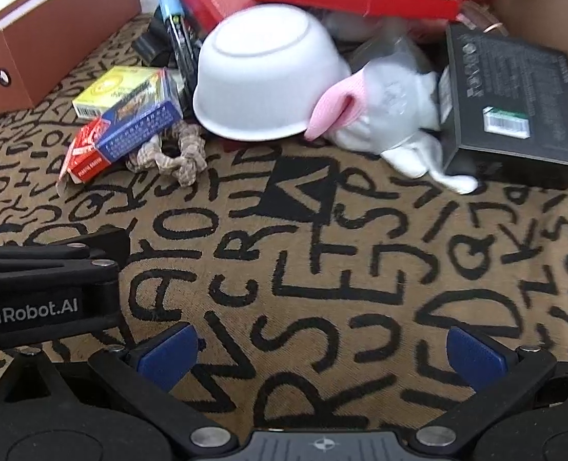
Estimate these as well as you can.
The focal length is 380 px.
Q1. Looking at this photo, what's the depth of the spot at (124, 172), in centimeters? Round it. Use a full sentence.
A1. The estimated depth of the spot at (124, 172) from the camera is 27cm.

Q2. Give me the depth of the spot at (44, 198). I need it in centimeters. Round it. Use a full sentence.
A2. The estimated depth of the spot at (44, 198) from the camera is 27cm.

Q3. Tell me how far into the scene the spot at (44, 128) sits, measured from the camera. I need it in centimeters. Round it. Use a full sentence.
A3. The picture puts the spot at (44, 128) at a depth of 33cm.

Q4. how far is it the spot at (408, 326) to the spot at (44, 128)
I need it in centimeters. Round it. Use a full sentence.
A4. The segment joining the spot at (408, 326) and the spot at (44, 128) has a length of 38cm.

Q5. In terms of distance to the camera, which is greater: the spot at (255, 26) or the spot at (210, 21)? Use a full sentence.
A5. Of the spot at (255, 26) and the spot at (210, 21), the camera is farther from the spot at (210, 21).

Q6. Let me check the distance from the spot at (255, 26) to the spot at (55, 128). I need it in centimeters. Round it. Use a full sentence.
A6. The spot at (255, 26) and the spot at (55, 128) sit about 24cm from each other.

